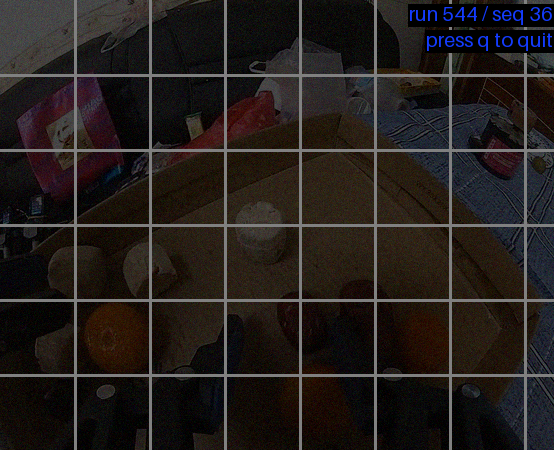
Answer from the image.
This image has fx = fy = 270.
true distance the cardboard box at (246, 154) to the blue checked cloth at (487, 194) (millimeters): 223
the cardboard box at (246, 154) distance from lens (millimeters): 178
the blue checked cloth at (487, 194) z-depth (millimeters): 201
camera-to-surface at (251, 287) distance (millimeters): 144
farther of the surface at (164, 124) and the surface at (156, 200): surface at (164, 124)
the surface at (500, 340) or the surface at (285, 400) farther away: surface at (500, 340)
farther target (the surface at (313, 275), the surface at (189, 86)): surface at (189, 86)
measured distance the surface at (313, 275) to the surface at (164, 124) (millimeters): 833
